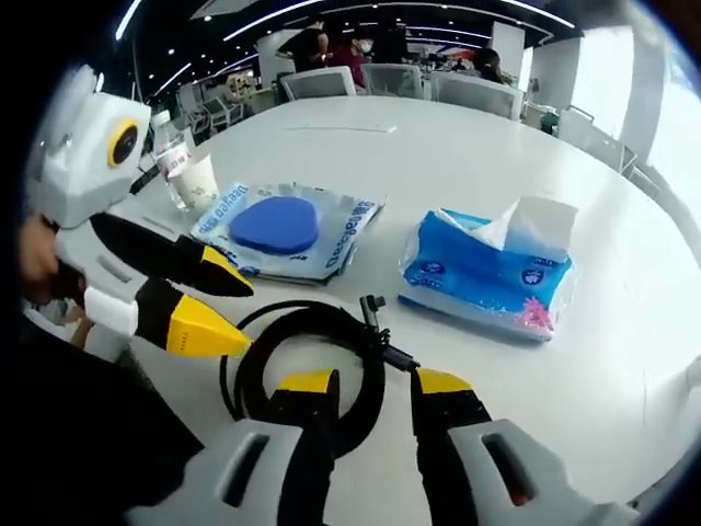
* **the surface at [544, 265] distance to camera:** 0.15 m
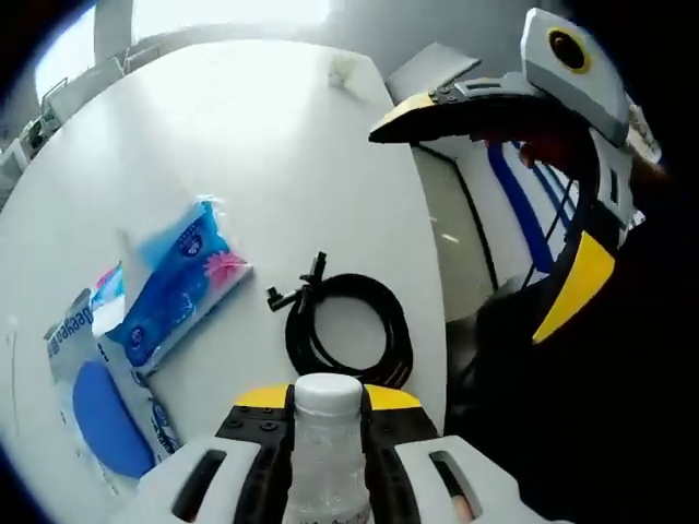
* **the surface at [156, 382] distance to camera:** 0.14 m
